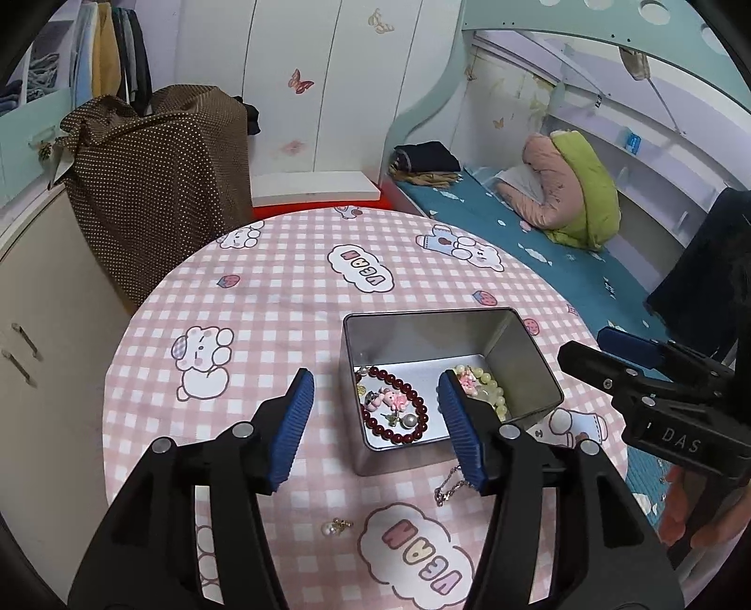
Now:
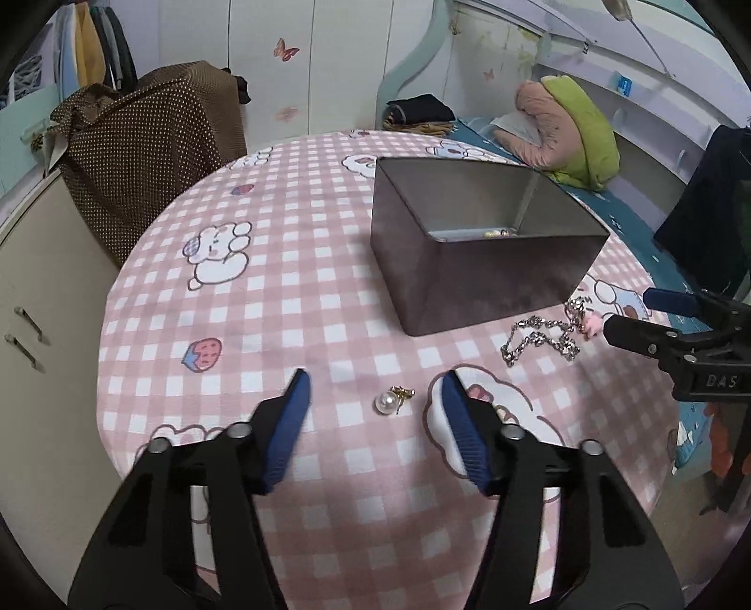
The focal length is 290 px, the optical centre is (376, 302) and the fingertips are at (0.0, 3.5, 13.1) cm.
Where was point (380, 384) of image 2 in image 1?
[328, 513]
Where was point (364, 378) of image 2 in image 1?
[315, 508]
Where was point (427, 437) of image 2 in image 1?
[360, 556]
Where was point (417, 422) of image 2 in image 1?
[353, 543]
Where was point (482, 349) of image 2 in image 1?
[418, 490]
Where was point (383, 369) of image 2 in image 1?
[331, 502]
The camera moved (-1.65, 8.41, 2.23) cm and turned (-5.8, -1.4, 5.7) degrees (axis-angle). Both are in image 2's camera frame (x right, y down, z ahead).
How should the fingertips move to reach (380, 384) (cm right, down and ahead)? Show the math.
Same point in image 1: (328, 513)
Lens distortion: too large to triangulate
Depth ≈ 14.4 cm
Right of the camera = (x − centre x) × depth ÷ focal length = (380 − 376) × 14.4 ÷ 290 = 0.2 cm
Down from the camera = (y − centre y) × depth ÷ focal length = (384 − 302) × 14.4 ÷ 290 = 4.1 cm
From the fingertips = (right, down, depth) − fingertips = (0.2, 4.1, 14.4) − (0.0, 3.5, 13.1) = (0.2, 0.6, 1.3) cm
Between the fingers? maybe
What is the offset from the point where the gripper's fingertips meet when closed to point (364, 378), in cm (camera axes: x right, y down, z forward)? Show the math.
Same point in image 1: (315, 508)
Lens distortion: too large to triangulate
Depth ≈ 14.5 cm
Right of the camera = (x − centre x) × depth ÷ focal length = (364 − 376) × 14.5 ÷ 290 = -0.6 cm
Down from the camera = (y − centre y) × depth ÷ focal length = (378 − 302) × 14.5 ÷ 290 = 3.8 cm
From the fingertips = (right, down, depth) − fingertips = (-0.6, 3.8, 14.5) − (0.0, 3.5, 13.1) = (-0.6, 0.3, 1.4) cm
Between the fingers? maybe
